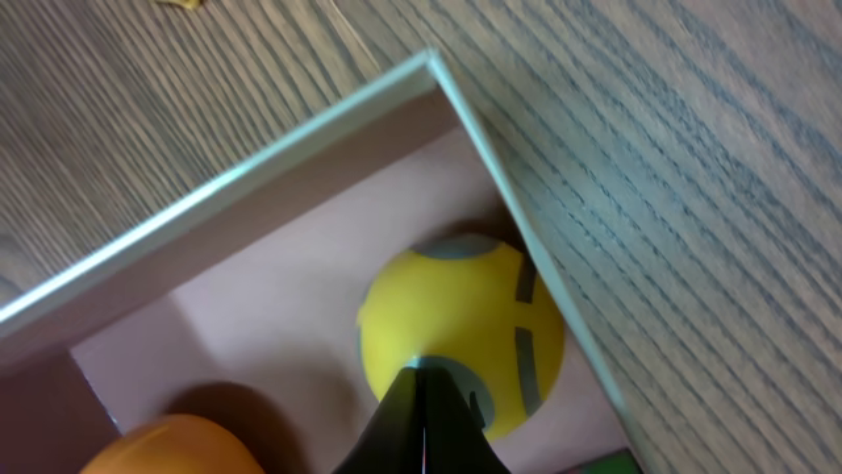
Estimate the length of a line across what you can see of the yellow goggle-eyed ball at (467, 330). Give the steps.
Actual size ≈ 5.7 cm
Edge pixels: (367, 293), (559, 364)
Apparent size = sqrt((559 - 367)^2 + (364 - 293)^2) = 205 px
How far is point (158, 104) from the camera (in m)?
0.159
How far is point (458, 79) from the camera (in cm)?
14.3
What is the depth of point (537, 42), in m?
0.138
